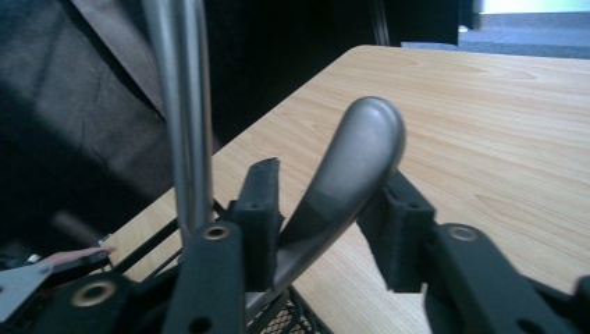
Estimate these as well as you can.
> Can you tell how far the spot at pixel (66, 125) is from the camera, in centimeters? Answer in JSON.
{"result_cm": 92.6}
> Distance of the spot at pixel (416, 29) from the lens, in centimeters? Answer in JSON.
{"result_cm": 129.6}
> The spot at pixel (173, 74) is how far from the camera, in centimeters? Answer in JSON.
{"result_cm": 11.0}
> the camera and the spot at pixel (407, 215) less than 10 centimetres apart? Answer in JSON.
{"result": true}
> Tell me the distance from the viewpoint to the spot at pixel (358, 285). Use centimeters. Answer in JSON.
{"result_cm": 23.1}
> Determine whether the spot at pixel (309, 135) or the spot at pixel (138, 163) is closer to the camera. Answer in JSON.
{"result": "spot at pixel (309, 135)"}
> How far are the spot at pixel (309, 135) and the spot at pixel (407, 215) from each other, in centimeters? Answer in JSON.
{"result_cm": 33.1}
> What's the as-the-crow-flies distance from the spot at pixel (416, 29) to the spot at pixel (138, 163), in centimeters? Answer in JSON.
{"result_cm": 125.4}
